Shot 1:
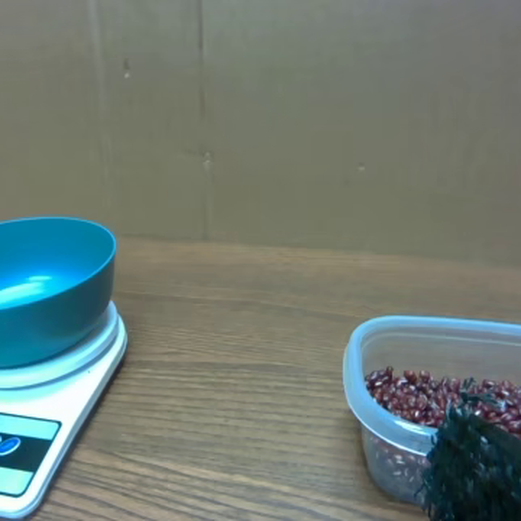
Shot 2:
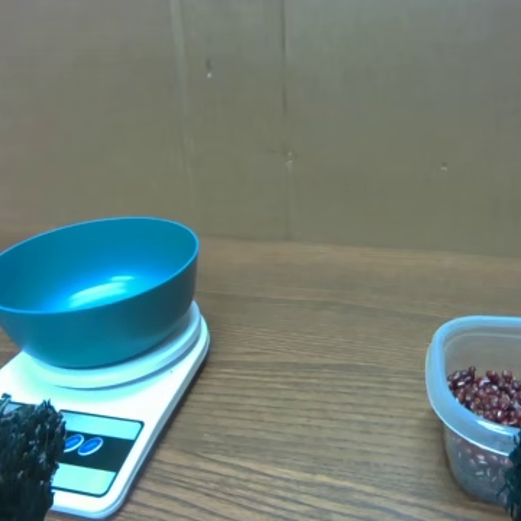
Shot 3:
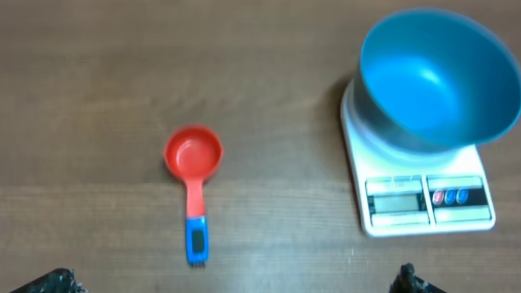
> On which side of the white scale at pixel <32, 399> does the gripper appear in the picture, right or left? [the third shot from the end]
right
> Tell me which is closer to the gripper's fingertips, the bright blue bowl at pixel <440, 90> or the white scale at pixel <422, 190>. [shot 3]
white scale
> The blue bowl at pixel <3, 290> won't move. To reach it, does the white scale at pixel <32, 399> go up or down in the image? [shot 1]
up
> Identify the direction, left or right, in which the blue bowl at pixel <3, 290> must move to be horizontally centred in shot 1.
right
